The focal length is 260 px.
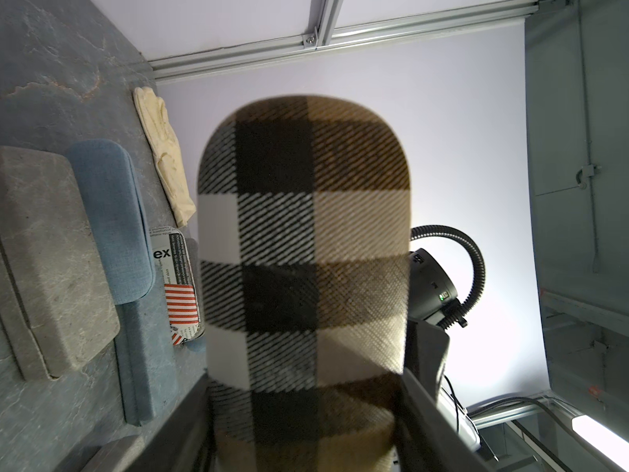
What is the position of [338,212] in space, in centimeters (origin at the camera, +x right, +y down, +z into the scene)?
(0.5, -0.5, 6.1)

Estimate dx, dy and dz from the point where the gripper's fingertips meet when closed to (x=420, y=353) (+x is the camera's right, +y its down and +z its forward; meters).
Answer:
(0.067, 0.014, 0.062)

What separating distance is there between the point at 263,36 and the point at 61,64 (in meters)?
0.435

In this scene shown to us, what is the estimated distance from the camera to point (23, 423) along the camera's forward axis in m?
0.174

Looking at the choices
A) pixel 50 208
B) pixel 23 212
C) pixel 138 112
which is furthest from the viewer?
pixel 138 112

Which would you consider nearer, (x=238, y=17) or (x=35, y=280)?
(x=35, y=280)

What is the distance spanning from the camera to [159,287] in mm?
331

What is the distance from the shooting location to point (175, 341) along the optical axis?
36.2 centimetres

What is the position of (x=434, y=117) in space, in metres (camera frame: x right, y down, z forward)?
(0.307, -0.287, 0.707)

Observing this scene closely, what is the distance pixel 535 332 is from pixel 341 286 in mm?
1028

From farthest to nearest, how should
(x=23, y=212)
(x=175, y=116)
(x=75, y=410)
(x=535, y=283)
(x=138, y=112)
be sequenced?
(x=535, y=283) > (x=175, y=116) > (x=138, y=112) > (x=75, y=410) > (x=23, y=212)

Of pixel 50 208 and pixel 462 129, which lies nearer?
pixel 50 208

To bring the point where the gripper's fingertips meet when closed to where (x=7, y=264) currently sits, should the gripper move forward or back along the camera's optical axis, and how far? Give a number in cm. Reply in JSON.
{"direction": "forward", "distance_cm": 7.1}

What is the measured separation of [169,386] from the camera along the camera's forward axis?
31.3 cm

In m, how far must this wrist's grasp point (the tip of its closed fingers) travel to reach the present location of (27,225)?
0.213

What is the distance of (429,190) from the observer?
0.727m

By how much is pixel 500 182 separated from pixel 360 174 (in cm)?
86.4

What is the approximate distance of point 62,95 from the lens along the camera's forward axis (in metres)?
0.263

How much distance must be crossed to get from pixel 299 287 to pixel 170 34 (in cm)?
64.1

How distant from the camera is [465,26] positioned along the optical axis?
68.0 centimetres

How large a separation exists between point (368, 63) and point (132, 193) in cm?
62.9

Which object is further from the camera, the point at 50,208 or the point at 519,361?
the point at 519,361

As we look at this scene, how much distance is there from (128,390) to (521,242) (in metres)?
0.949

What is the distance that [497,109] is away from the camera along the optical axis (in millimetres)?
731

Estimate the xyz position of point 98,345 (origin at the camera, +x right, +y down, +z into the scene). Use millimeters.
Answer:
(-185, 88, 214)

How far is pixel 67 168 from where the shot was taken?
8.39 inches

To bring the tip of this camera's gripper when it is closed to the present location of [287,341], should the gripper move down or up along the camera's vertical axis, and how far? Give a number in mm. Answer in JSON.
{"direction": "up", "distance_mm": 26}
